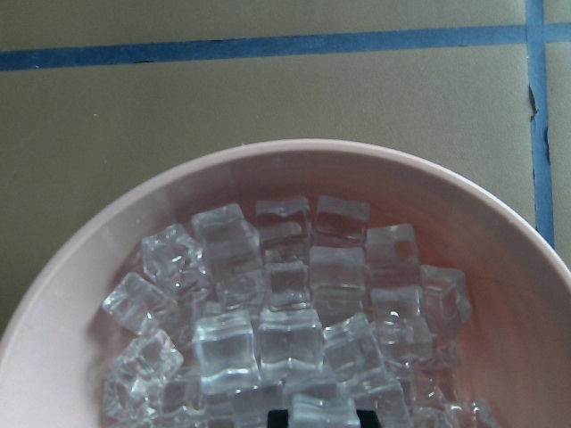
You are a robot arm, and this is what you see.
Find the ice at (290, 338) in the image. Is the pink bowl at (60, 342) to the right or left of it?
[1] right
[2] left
[2] left
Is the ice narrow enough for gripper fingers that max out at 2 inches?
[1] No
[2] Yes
[2] Yes
